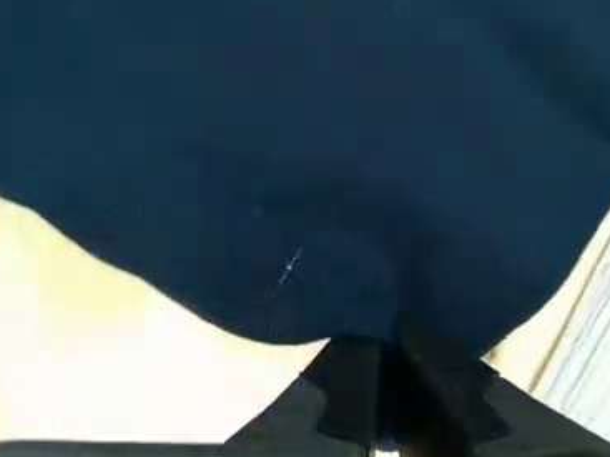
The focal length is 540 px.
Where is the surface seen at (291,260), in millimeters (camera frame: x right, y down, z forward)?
(-3, 8, 134)

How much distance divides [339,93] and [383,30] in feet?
0.061

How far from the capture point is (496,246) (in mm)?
136

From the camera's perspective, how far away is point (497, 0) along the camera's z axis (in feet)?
0.438

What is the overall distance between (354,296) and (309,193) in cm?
2.8

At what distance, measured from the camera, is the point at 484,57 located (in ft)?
0.440

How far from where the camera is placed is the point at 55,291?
5.43 inches

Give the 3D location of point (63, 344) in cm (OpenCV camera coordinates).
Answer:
(-6.1, 3.0, 13.9)

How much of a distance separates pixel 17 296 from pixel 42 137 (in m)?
0.041

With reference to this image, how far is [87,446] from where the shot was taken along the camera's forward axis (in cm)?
3.5

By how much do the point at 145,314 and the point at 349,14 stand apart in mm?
91

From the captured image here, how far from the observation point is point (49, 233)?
13.7 centimetres

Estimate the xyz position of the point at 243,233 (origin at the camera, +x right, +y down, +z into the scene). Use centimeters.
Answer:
(-1.5, 0.1, 13.4)

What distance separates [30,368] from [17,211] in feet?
0.129

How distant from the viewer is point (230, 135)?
132mm

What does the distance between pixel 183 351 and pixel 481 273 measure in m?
0.080

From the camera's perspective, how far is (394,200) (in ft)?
0.437

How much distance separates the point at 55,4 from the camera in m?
0.124
